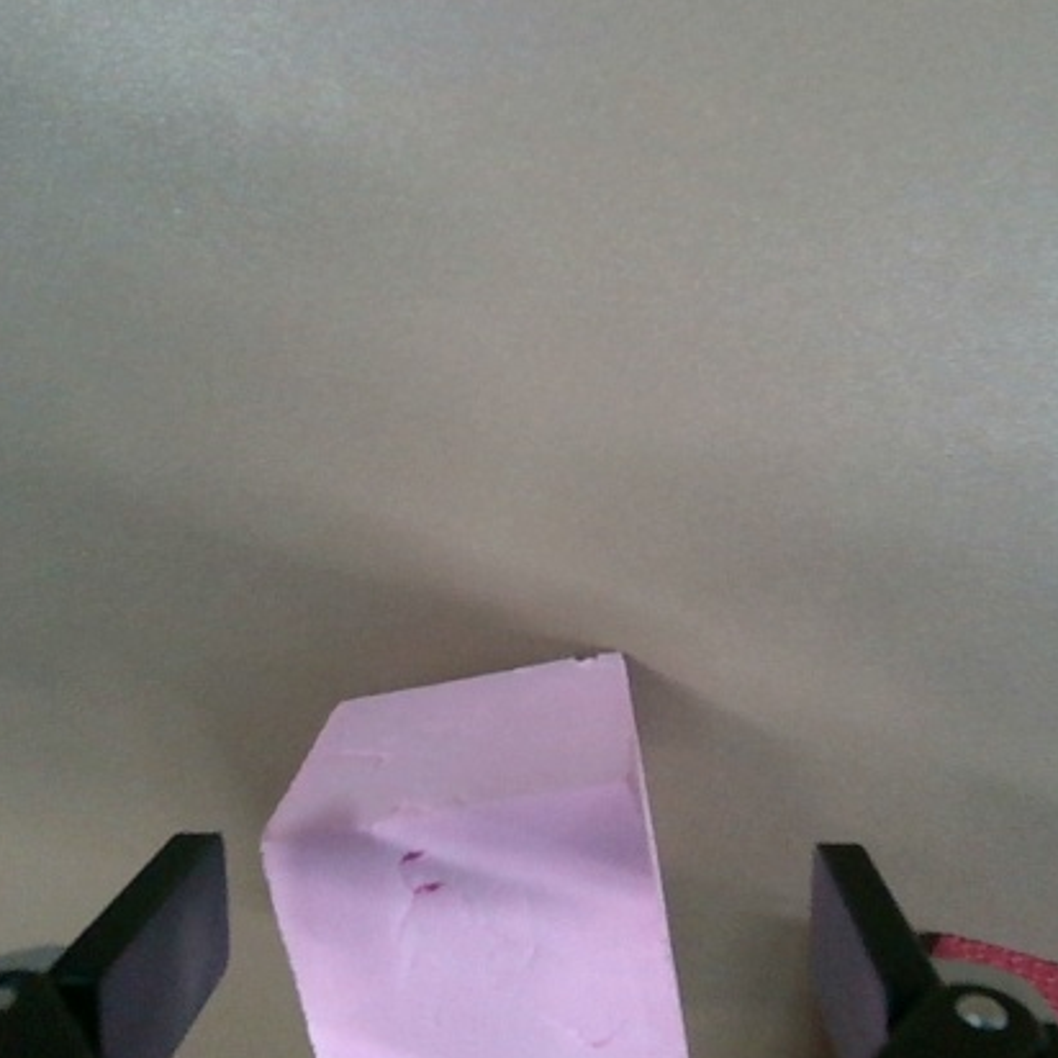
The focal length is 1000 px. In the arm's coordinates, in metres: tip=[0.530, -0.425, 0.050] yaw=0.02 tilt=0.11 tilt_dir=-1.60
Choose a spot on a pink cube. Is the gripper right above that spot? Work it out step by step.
Pink cube: at (481, 907)
Spot straight below the gripper: (520, 893)
Error right in the image ≈ -0.005 m
Error up in the image ≈ 0.001 m
Image right, in the arm's axes = (cos(yaw), sin(yaw)) = (cos(0.02), sin(0.02)) = (1.000, 0.020)
Image up, in the arm's axes = (-sin(yaw), cos(yaw)) = (-0.020, 1.000)
Move = error right · image right + error up · image up = -0.005 · (1.000, 0.020) + 0.001 · (-0.020, 1.000) = (-0.005, 0.001) m
Target = tip + move = (0.530, -0.425) + (-0.005, 0.001) = (0.525, -0.424) m
Length of the move = √((-0.005)² + 0.001²) = 0.005 m
Lined up (within 0.02 m)? 0.005 < 0.02, so yes
